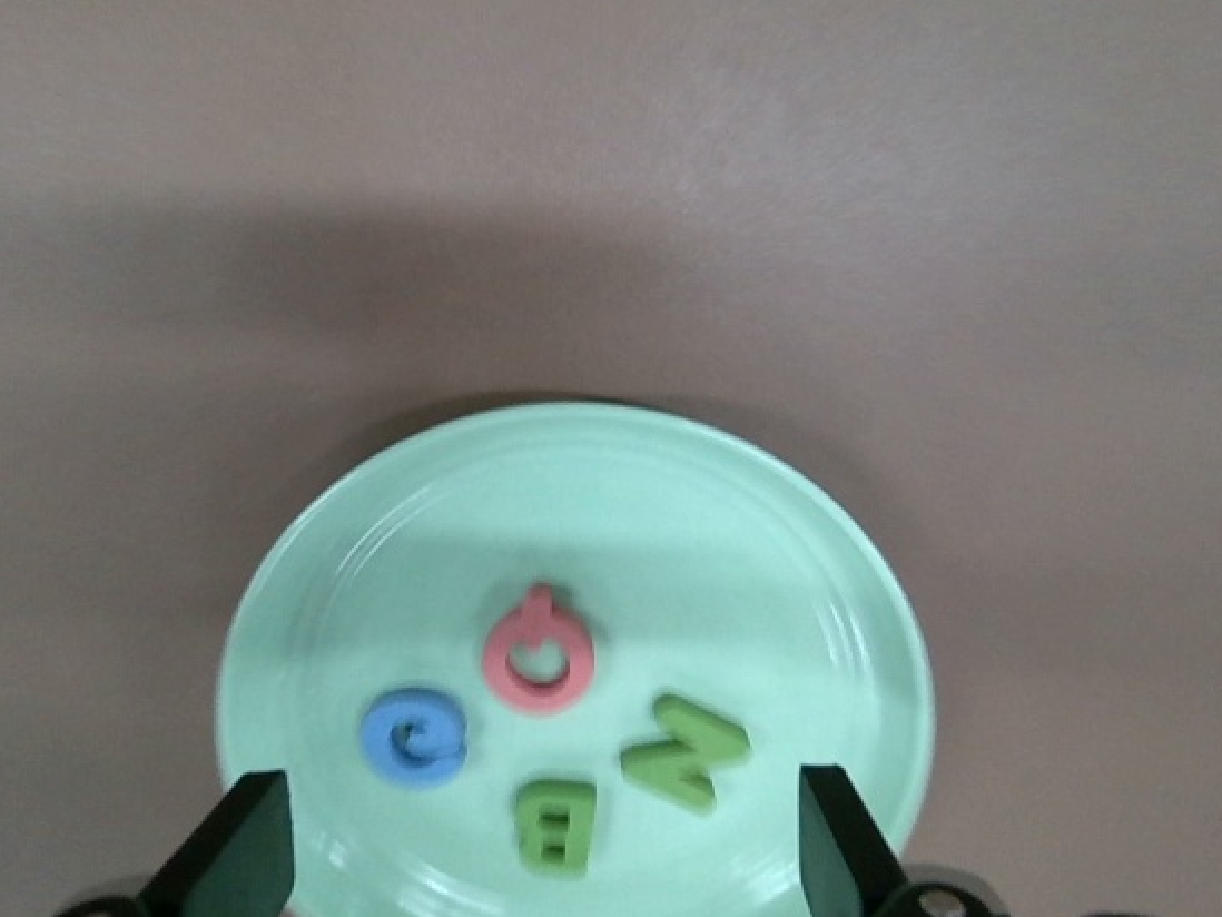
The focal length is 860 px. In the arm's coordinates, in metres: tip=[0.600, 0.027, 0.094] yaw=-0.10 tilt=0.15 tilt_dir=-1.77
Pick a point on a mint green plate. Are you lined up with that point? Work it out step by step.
Mint green plate: at (726, 588)
Where the gripper would land: (565, 590)
Offset right in the picture: about 0.046 m
Offset up in the picture: about 0.000 m
Picture right, in the arm's axes = (cos(yaw), sin(yaw)) = (cos(-0.10), sin(-0.10)) = (0.995, -0.100)
Picture up, in the arm's axes = (-sin(yaw), cos(yaw)) = (0.100, 0.995)
Move = offset right * picture right + offset up * picture up = 0.046 * (0.995, -0.100) + 0.000 * (0.100, 0.995) = (0.046, -0.005) m
Target = tip + move = (0.600, 0.027) + (0.046, -0.005) = (0.646, 0.022) m
Distance to move = sqrt(0.046^2 + (-0.005)^2) = 0.046 m
Lined up (within 0.02 m)? 0.046 >= 0.02, so no
